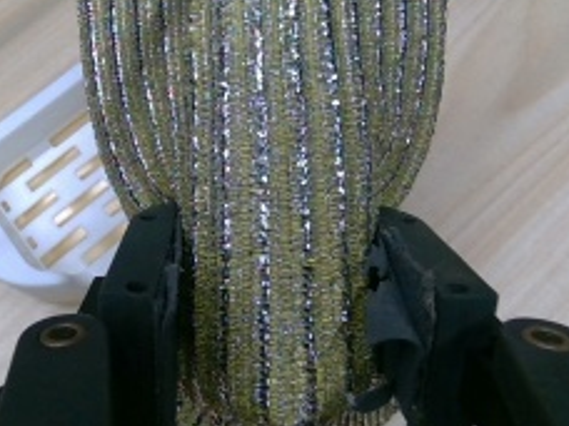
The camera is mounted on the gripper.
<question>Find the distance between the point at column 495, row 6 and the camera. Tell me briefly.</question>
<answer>The point at column 495, row 6 sits about 0.219 m away.</answer>
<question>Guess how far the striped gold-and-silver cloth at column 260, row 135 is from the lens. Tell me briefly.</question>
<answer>Close to 0.086 m.</answer>
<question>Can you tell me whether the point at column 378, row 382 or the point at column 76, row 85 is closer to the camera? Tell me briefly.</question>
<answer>The point at column 378, row 382, it seems.</answer>
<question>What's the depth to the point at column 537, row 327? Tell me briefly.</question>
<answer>0.076 m from the camera.</answer>
